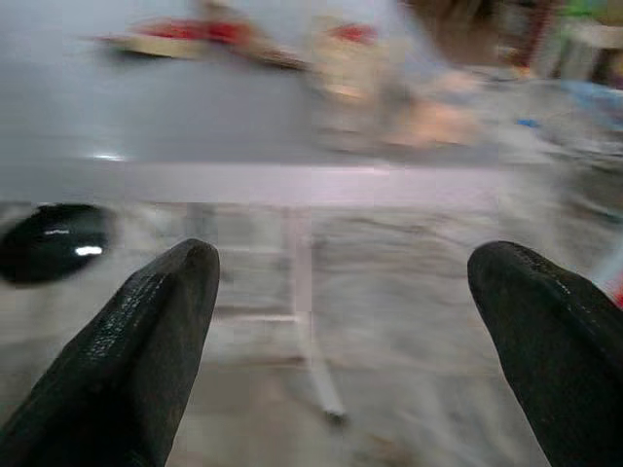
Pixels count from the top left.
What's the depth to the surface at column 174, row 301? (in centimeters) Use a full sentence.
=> From the lens, the surface at column 174, row 301 is about 7 cm away.
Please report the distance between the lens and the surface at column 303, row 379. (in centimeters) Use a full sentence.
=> Measured from the camera, the surface at column 303, row 379 is 94 cm away.
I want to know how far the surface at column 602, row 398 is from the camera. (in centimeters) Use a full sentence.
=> The z-distance from the camera to the surface at column 602, row 398 is 6 cm.
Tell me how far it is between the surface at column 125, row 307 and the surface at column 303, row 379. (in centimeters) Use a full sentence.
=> Measured point to point, the surface at column 125, row 307 and the surface at column 303, row 379 are 94 cm apart.
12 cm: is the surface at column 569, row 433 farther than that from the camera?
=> no
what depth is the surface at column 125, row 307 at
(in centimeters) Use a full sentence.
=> The distance between the lens and the surface at column 125, row 307 is 7 cm.
